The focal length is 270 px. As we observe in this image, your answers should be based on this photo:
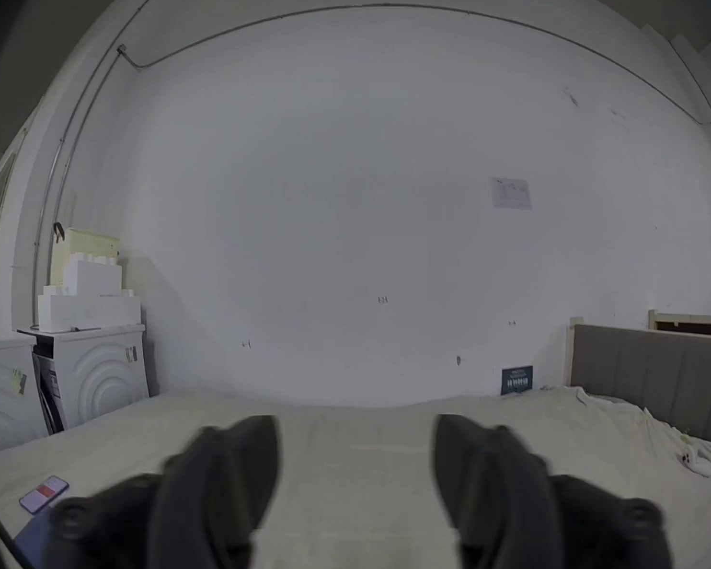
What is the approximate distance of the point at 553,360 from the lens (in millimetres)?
1066

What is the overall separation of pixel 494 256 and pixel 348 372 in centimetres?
83.7

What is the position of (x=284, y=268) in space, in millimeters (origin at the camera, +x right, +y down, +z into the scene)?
(-317, -73, 1192)

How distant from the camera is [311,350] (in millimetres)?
1153

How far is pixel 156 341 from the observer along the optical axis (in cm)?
121.9

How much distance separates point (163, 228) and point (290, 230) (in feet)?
2.589

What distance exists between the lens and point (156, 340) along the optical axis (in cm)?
121.9

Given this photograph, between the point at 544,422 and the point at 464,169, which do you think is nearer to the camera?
the point at 544,422

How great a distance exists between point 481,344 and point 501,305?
7.95 inches

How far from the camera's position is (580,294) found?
3.535ft

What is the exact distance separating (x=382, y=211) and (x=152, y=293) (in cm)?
130.6

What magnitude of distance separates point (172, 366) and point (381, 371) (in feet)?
3.606

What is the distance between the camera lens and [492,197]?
1147 mm

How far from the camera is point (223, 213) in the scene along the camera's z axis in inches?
48.77

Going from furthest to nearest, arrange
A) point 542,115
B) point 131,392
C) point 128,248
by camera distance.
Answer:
1. point 128,248
2. point 542,115
3. point 131,392

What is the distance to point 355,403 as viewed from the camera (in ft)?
3.666

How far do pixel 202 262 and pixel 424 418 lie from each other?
4.044 ft

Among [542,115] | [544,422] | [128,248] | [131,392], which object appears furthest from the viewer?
[128,248]

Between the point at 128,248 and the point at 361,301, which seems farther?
the point at 128,248

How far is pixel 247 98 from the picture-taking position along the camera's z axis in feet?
4.208

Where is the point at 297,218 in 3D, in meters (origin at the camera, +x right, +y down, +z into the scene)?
(-0.264, -0.304, 1.205)

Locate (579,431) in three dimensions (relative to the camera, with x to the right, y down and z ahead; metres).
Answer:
(0.682, 0.436, 0.554)

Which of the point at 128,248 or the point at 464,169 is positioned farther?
the point at 128,248
